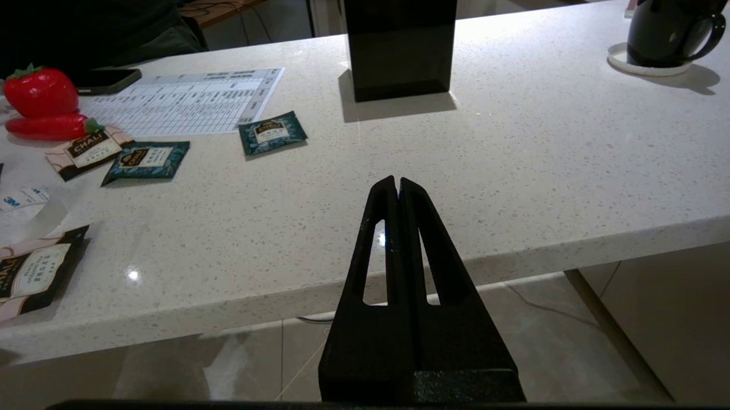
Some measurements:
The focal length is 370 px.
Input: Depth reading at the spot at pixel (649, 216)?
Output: 32.0 cm
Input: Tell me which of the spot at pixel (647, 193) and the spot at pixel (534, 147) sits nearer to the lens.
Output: The spot at pixel (647, 193)
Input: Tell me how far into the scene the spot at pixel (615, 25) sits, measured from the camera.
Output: 64.1 cm
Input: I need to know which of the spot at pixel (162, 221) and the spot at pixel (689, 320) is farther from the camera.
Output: The spot at pixel (689, 320)
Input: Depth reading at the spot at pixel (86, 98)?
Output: 60.4 cm
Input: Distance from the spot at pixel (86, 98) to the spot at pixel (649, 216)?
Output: 77.8 cm
